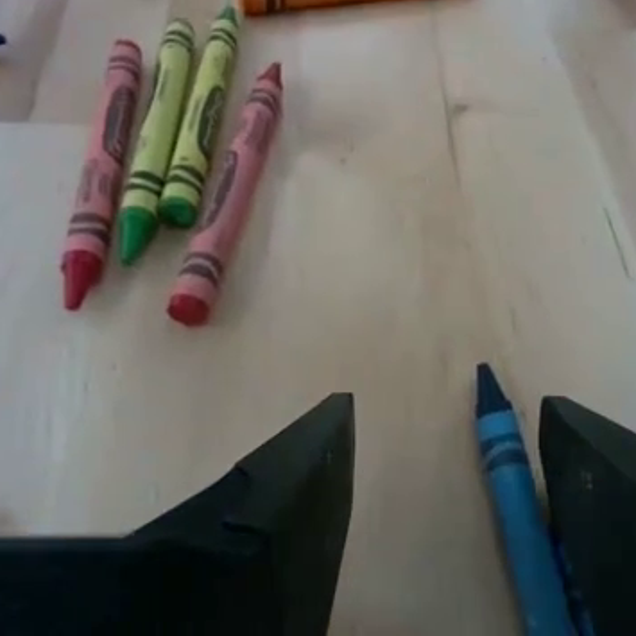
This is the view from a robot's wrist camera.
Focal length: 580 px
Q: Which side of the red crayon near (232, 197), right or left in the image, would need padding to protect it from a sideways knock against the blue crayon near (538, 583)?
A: Right.
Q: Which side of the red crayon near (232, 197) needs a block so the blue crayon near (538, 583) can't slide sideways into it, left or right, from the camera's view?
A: Right.
